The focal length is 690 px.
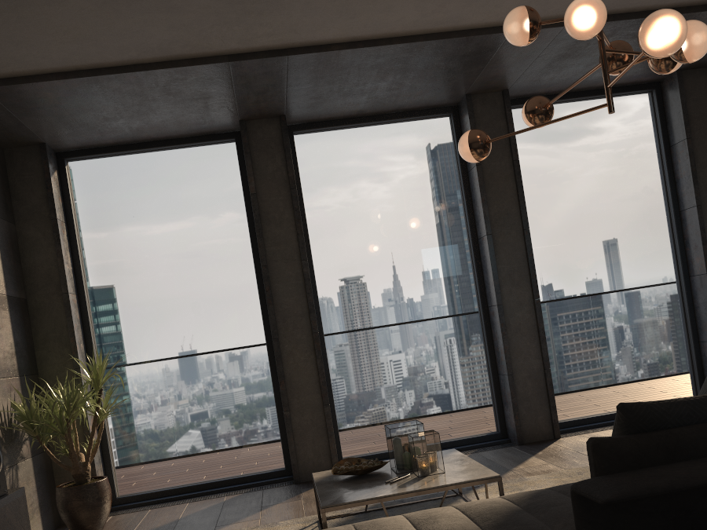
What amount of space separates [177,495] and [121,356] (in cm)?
126

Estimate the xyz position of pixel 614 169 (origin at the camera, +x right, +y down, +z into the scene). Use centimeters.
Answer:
(238, -85, 644)

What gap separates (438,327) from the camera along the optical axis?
6.09 metres

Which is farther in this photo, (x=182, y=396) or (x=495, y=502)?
(x=182, y=396)

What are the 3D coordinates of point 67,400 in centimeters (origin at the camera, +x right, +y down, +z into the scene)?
(-198, 93, 473)

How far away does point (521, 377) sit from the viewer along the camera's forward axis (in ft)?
19.2

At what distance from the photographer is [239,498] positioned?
17.3ft

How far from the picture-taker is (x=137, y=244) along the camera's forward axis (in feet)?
19.3

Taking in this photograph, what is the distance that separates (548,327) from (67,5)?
4.47 m

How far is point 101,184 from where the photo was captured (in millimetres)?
5923

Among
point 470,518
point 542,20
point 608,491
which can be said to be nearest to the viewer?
point 608,491

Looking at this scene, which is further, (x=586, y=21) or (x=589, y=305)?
(x=589, y=305)

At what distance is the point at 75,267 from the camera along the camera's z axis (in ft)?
19.0

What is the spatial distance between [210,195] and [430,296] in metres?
2.08

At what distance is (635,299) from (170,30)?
452cm

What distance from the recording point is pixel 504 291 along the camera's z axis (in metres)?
5.92

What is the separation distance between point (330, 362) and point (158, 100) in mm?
2487

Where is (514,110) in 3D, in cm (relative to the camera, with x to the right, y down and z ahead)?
(145, -137, 640)

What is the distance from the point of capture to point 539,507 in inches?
100

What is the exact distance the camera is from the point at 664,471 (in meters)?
2.06

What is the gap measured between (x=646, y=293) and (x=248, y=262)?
11.8 feet

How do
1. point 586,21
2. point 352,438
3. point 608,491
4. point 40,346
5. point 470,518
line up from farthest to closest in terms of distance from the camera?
point 352,438 > point 40,346 > point 586,21 > point 470,518 > point 608,491
